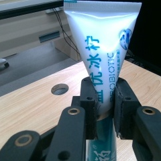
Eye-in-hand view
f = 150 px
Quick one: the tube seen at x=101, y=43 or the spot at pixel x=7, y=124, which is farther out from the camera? spot at pixel x=7, y=124
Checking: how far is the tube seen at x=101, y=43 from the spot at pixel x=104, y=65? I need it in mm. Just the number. 13
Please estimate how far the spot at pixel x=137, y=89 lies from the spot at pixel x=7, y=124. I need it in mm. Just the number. 323
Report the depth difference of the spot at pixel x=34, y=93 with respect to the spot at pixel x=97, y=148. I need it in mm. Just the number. 313
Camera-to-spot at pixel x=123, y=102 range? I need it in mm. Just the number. 76
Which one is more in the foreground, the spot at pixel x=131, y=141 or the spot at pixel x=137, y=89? spot at pixel x=131, y=141
